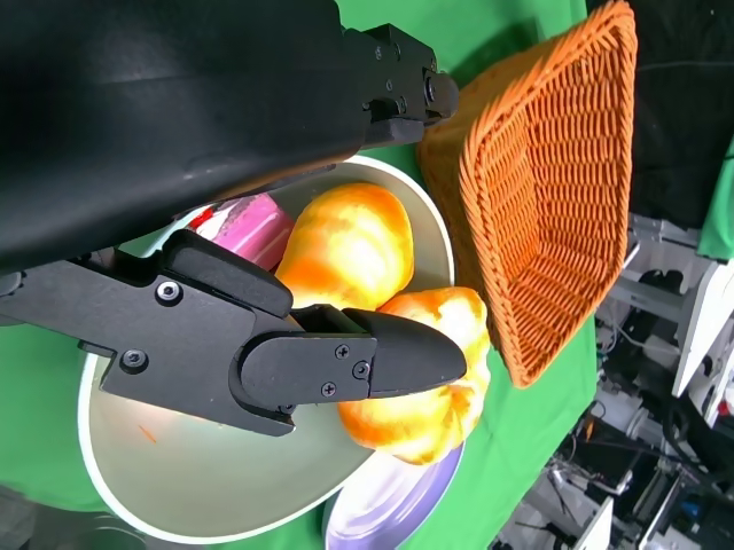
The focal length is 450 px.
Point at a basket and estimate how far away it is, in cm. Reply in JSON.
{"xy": [552, 172], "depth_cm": 43.9}
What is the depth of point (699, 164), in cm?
82.9
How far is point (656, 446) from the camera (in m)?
2.557
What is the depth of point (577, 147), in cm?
40.8
